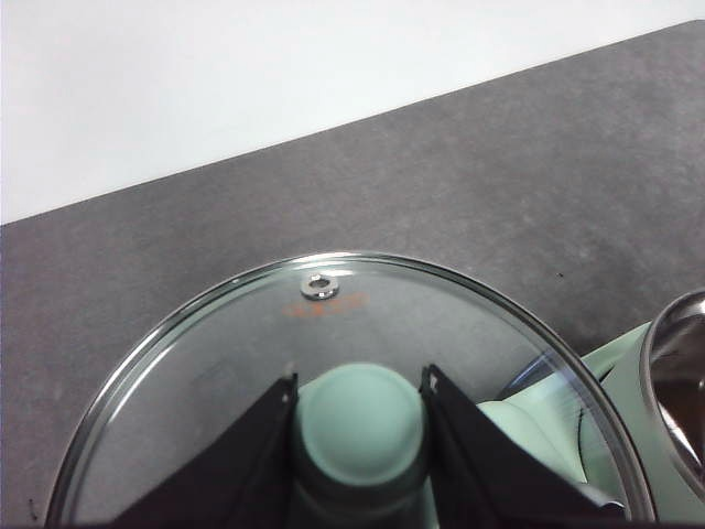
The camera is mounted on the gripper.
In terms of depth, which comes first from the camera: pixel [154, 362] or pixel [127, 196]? Pixel [154, 362] is in front.
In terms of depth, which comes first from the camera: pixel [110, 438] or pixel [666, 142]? Pixel [110, 438] is in front.
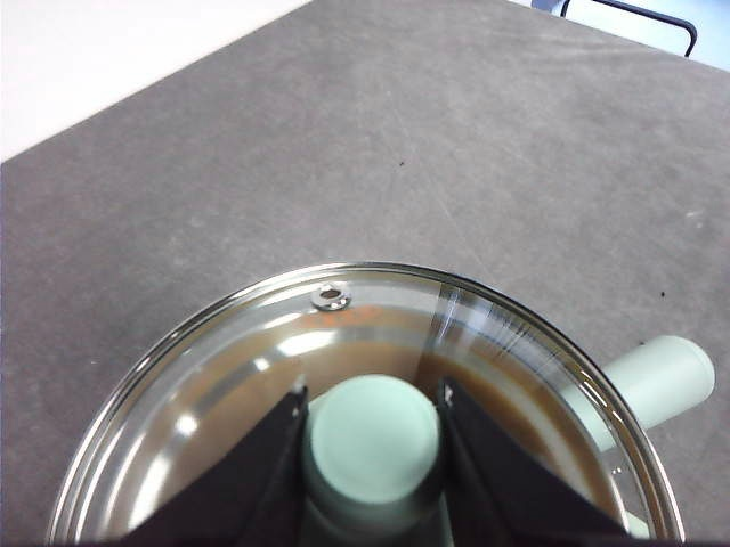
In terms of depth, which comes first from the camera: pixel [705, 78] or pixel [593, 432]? Pixel [593, 432] is in front.
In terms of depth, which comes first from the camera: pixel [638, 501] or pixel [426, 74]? Pixel [638, 501] is in front.
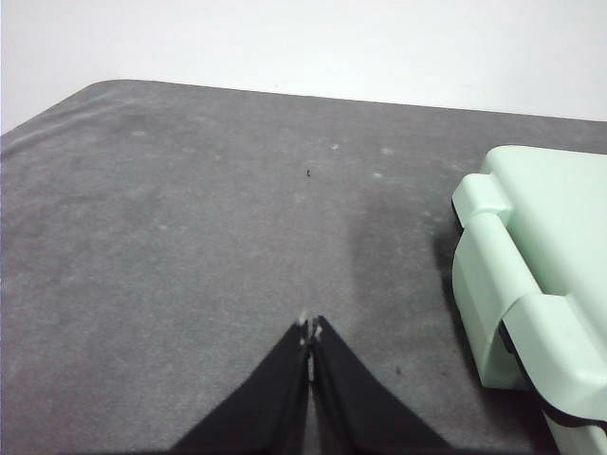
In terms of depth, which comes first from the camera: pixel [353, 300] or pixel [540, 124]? Pixel [353, 300] is in front.
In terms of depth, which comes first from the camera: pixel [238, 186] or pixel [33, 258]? Pixel [33, 258] is in front.
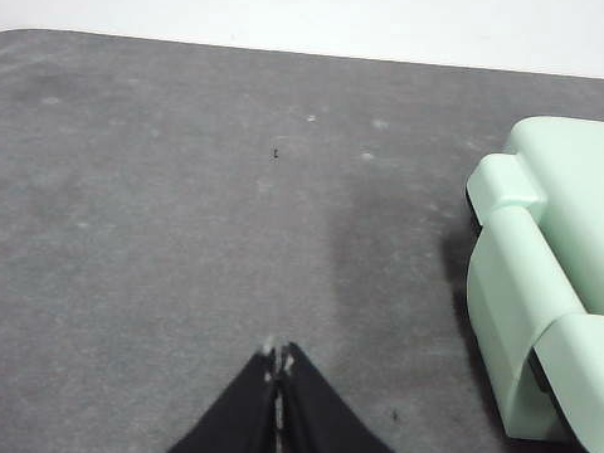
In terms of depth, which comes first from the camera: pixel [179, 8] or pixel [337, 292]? Pixel [337, 292] is in front.
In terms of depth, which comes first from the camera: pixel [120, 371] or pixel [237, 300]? Pixel [120, 371] is in front.
